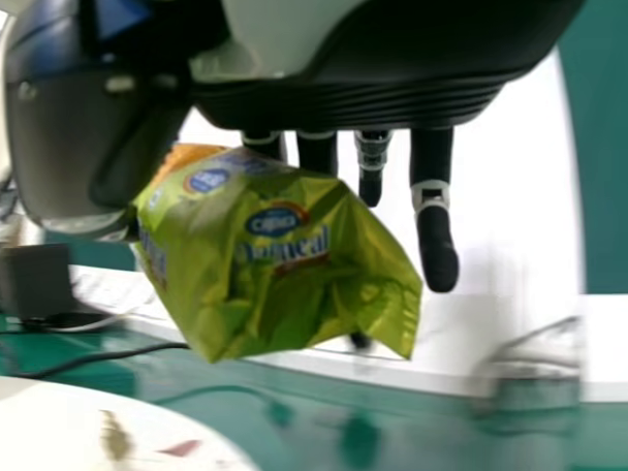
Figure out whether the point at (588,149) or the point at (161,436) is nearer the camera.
That would be the point at (161,436).

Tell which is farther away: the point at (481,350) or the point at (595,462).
I'd go with the point at (481,350).

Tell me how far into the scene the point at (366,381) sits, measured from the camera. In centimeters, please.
It's roughly 39.1 centimeters from the lens.

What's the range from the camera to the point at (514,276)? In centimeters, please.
Around 41.5 centimeters.

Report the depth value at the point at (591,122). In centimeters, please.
I'd say 38.1 centimeters.

